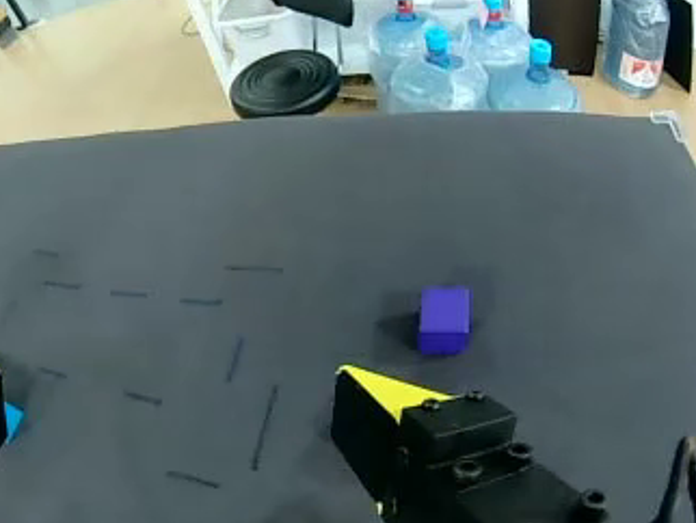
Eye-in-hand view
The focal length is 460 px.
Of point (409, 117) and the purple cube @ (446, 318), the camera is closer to the purple cube @ (446, 318).
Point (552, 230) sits 33 centimeters from the camera.
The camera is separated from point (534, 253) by 32 centimeters.
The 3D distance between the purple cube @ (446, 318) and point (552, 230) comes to 13 centimeters.
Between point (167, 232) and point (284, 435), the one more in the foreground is point (284, 435).
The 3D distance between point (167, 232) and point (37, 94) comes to 263 centimeters.
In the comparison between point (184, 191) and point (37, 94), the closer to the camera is point (184, 191).
